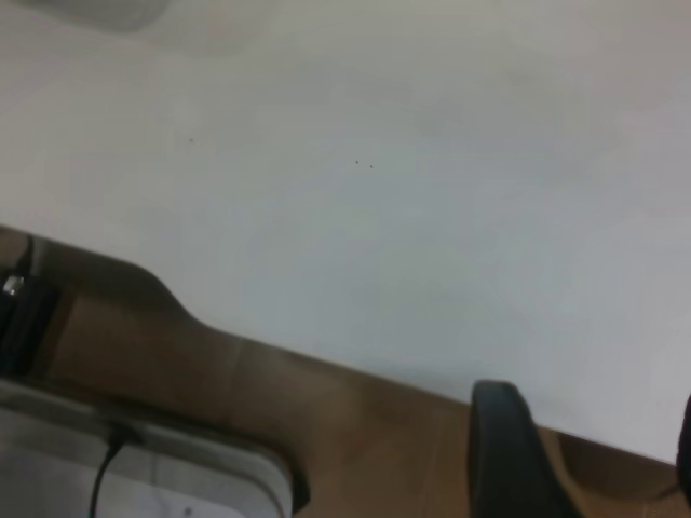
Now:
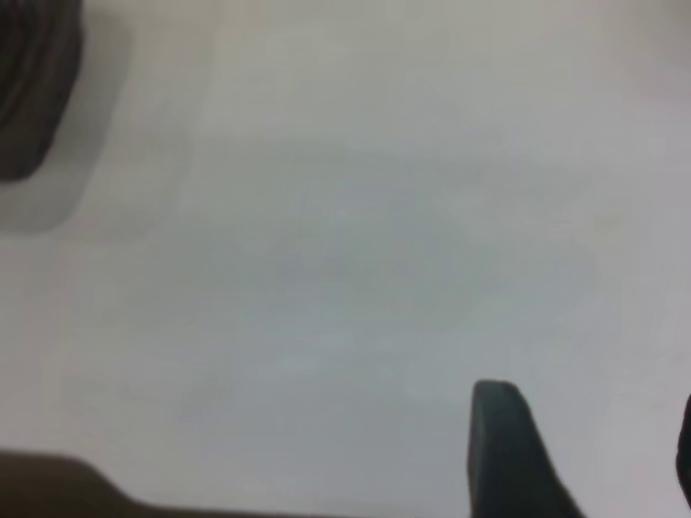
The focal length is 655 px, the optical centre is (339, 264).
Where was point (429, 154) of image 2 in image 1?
[563, 20]
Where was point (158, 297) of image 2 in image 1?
[242, 129]
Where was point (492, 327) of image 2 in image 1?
[580, 230]
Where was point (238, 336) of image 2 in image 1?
[316, 186]
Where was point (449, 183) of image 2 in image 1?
[577, 60]
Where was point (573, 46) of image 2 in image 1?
out of view
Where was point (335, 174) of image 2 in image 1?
[452, 24]
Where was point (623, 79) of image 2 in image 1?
out of view
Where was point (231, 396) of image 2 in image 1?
[300, 246]
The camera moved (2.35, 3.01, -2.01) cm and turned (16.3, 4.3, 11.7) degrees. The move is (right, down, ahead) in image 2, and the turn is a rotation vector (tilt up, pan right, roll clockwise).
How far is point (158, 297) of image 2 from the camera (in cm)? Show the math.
Match in image 1: (242, 129)
Lens distortion: small
Without the rotation = (242, 129) rotated by (-16.3, -4.3, -11.7) degrees = (186, 343)
Parallax in y = 343 - 297 = 46 px
Pixels from centre = 343 - 264 = 79 px
Depth = (focal length * move down - pixels from centre * move ahead) / parallax = (655 * 3.01 - 79 * (-2.01)) / 46 = (1971.55 - (-158.79)) / 46 = 2130.34 / 46 = 46.3 cm
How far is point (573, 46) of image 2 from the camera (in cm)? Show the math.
Match in image 1: out of view, so can't triangulate
Estimated depth ~ 56.6 cm
